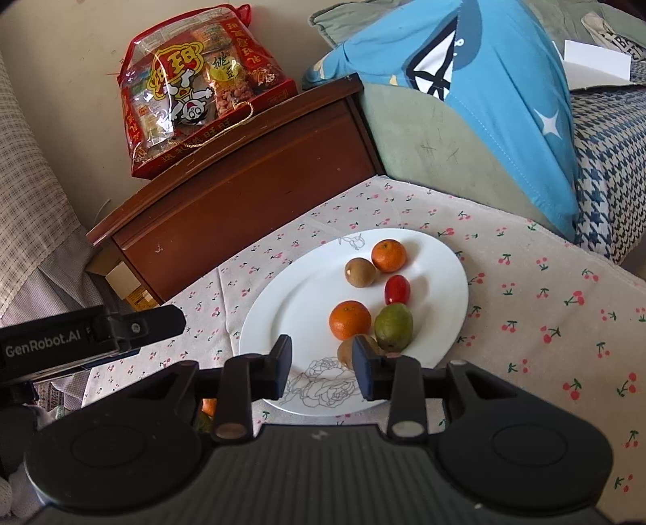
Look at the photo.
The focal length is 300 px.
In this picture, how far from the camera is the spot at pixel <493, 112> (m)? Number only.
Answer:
0.186
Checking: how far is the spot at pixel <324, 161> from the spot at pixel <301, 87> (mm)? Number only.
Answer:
343
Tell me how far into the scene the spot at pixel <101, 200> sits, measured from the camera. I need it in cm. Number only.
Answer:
70.8
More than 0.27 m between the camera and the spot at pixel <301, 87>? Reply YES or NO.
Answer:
YES.
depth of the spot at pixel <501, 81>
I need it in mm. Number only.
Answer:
159
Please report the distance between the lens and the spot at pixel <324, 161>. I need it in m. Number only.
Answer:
0.442
